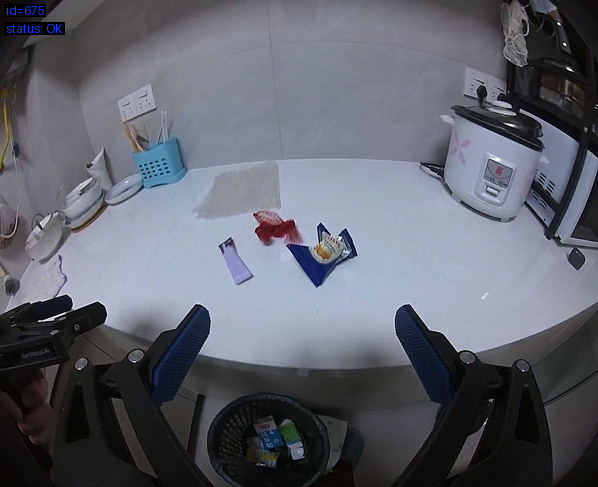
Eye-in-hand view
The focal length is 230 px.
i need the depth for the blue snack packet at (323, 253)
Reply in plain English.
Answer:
From the lens, the blue snack packet at (323, 253) is about 30.1 cm away.
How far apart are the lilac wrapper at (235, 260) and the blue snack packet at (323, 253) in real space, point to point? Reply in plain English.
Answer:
The distance of the lilac wrapper at (235, 260) from the blue snack packet at (323, 253) is about 14.1 cm.
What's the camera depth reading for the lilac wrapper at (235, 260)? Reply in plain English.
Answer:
In this image, the depth of the lilac wrapper at (235, 260) is roughly 34.8 cm.
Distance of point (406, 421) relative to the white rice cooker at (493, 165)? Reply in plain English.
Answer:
distance from the white rice cooker at (493, 165) to point (406, 421) is roughly 101.9 cm
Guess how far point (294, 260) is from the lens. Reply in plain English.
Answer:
Measured from the camera, point (294, 260) is 34.5 cm away.
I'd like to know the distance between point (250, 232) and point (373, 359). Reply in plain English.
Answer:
Point (250, 232) and point (373, 359) are 28.7 cm apart.
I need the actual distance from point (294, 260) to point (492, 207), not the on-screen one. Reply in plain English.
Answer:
Point (492, 207) lies at a distance from point (294, 260) of about 41.6 cm.
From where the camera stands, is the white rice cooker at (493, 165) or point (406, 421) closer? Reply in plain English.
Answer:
For the white rice cooker at (493, 165) versus point (406, 421), closer to the camera is the white rice cooker at (493, 165).
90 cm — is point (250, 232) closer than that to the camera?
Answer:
yes
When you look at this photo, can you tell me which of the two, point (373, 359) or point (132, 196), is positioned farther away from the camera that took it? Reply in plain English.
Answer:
Between point (373, 359) and point (132, 196), the one lying at greater depth is point (132, 196).
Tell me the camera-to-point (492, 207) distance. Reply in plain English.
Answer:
Looking through the camera, point (492, 207) is about 35.6 cm away.
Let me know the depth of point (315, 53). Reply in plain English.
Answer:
Point (315, 53) lies at roughly 41.8 cm from the camera.
